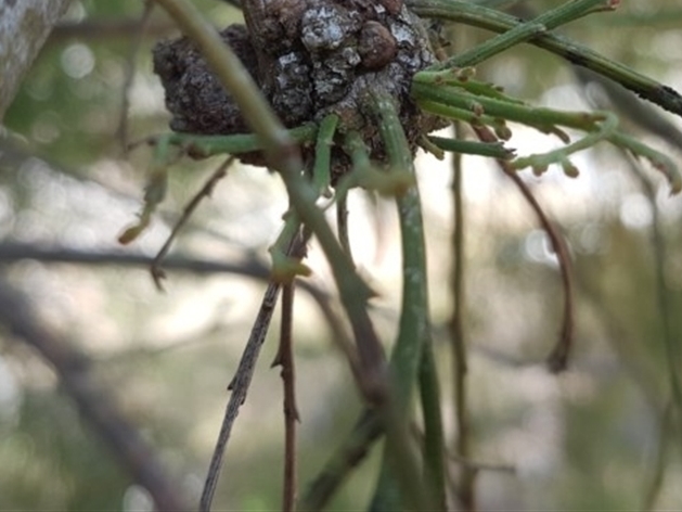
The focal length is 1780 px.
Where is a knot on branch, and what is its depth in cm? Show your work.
Position in the image: (317, 55)
Opposite edges: (167, 103), (423, 23)
Span in pixels = sqrt((423 - 167)^2 + (103 - 23)^2) = 268 px
Actual span: about 3.9 cm
Distance from the camera = focal length * actual span / span in pixels = 1780 * 3.9 / 268 = 25.9 cm
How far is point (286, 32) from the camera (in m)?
0.261
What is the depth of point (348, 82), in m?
0.256
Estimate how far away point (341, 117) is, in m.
0.252
